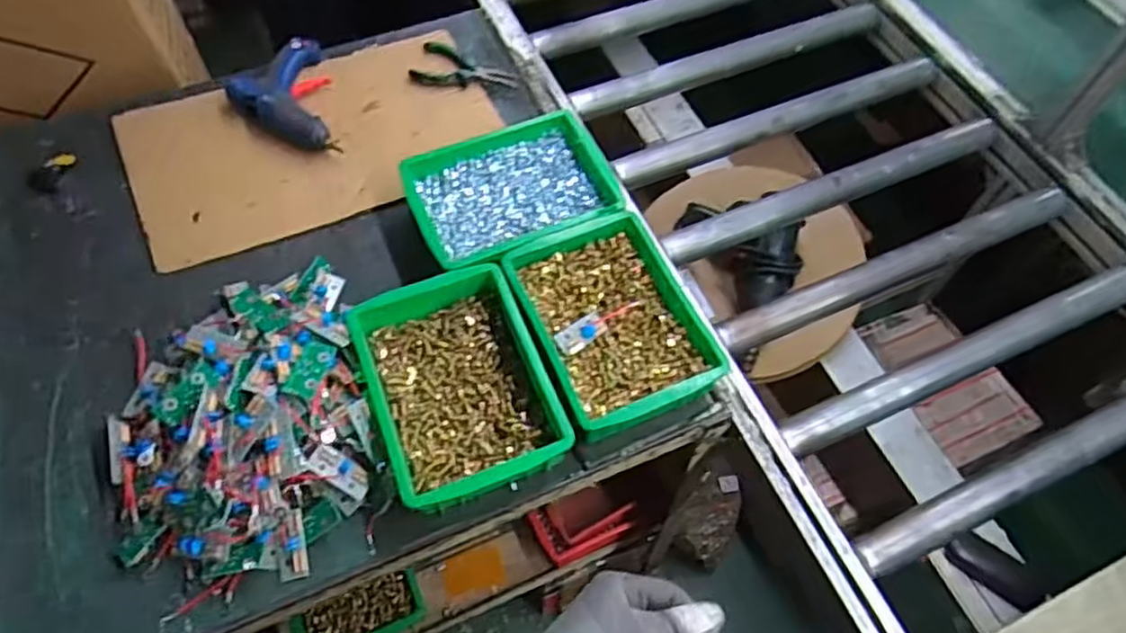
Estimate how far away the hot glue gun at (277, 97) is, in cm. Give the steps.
Edge pixels: (224, 82), (341, 150)
Real span ≈ 19.0 cm
Span in the image = √((341 − 224)² + (150 − 82)²) = 135 px
Focal length ≈ 720 px
Depth = focal length × real span / span in the image = 720 × 19.0 / 135 = 101.3 cm
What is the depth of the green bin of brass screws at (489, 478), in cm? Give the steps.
Edge pixels: (415, 282), (492, 490)
Real span ≈ 24.2 cm
Span in the image = √((492 − 415)² + (490 − 282)²) = 222 px
Depth = focal length × real span / span in the image = 720 × 24.2 / 222 = 78.5 cm
